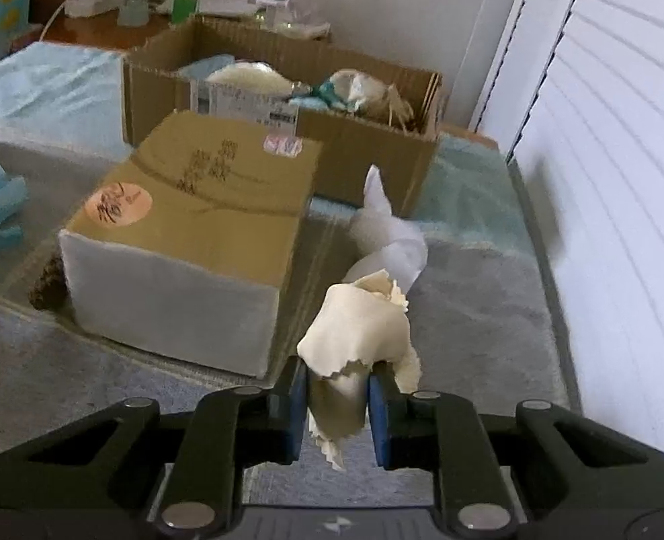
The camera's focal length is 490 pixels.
> Depth order question: does the surface at <398, 126> come after the surface at <335, 183> going away from the camera? (yes/no)
yes
> Is the surface at <196, 274> out past 30 centimetres from the camera? (yes/no)
no
> In this image, which is closer: the surface at <460, 518> or the surface at <224, 99>?
the surface at <460, 518>
> If I'm looking through this camera, how far away is the surface at <587, 27>?
37.7 centimetres
> What is the distance between the camera and the surface at <445, 61>?
95.3 centimetres
> Quick check: how far is the surface at <445, 61> from the surface at <587, 27>?
61.3 centimetres
> Work out how far the surface at <224, 99> is from the surface at <196, 274>.
16.8 centimetres
